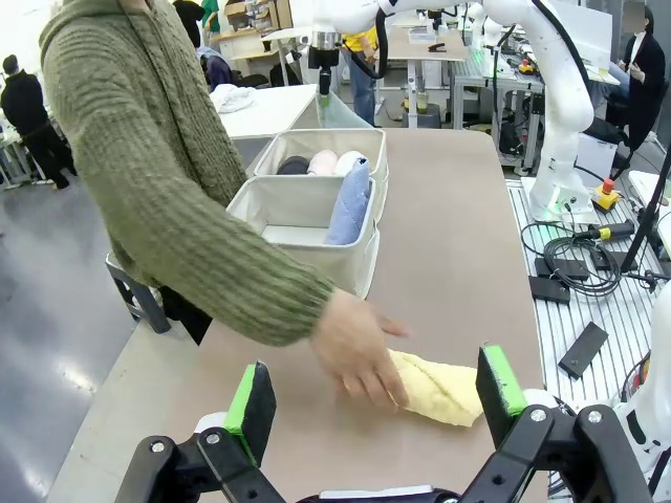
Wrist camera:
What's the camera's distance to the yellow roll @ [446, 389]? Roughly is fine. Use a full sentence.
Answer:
The yellow roll @ [446, 389] has a depth from the camera of 513 mm.
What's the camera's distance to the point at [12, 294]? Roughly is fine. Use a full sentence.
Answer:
The point at [12, 294] has a depth from the camera of 1940 mm.
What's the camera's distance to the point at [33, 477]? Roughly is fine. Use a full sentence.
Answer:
The point at [33, 477] has a depth from the camera of 1078 mm.
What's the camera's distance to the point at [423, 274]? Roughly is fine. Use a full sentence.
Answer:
The point at [423, 274] has a depth from the camera of 771 mm.
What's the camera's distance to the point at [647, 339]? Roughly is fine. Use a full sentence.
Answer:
The point at [647, 339] has a depth from the camera of 706 mm.
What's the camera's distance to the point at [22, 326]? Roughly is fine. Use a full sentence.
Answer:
The point at [22, 326] has a depth from the camera of 1740 mm.
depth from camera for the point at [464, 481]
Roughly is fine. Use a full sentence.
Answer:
The distance between the lens and the point at [464, 481] is 451 mm.
